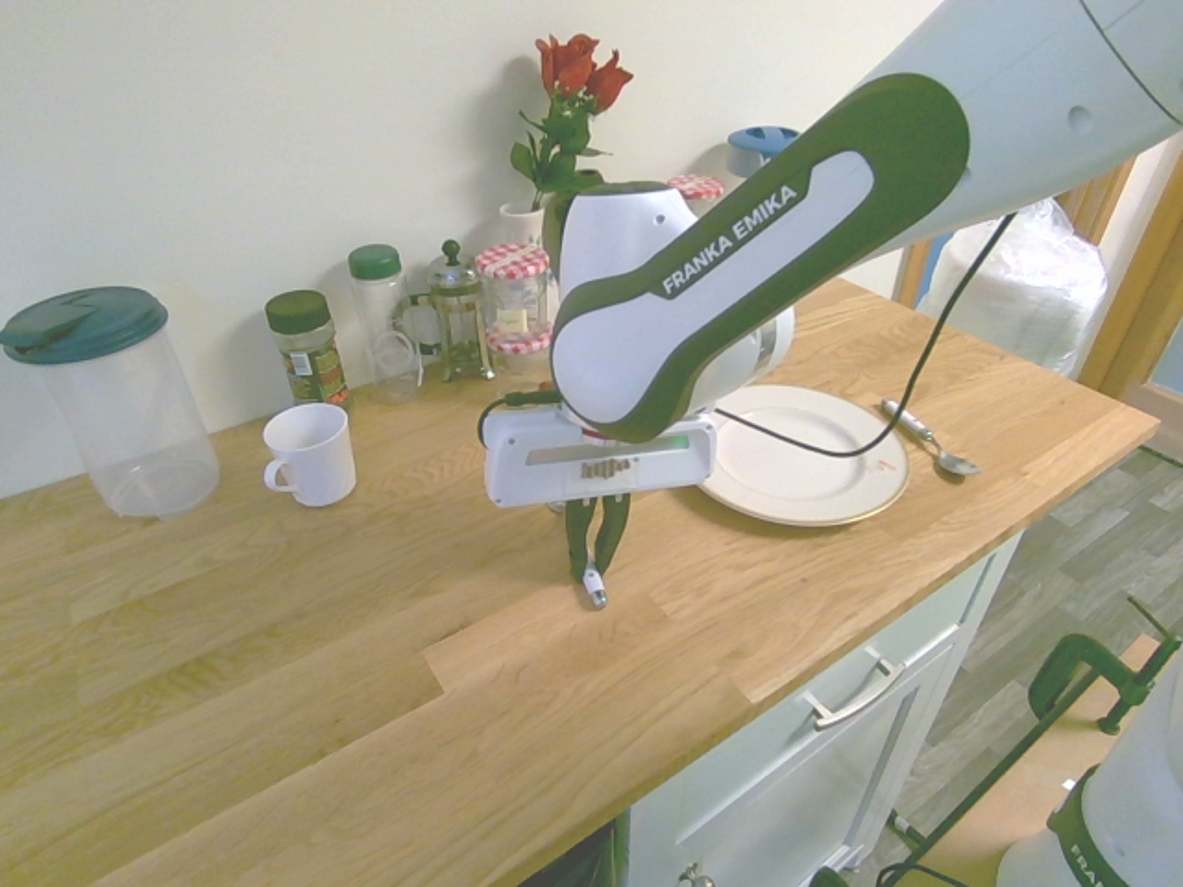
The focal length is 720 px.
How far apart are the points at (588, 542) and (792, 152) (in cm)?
40.1
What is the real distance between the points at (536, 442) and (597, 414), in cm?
16.2
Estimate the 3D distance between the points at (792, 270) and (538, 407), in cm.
28.0
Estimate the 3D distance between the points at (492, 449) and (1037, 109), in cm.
40.4
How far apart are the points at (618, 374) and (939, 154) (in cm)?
18.3
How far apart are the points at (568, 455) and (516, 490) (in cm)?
5.1
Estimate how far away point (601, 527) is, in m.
0.651
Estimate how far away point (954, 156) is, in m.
0.293
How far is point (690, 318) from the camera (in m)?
0.371
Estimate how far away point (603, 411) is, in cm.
41.4
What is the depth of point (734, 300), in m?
0.355
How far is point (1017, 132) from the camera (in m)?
0.292
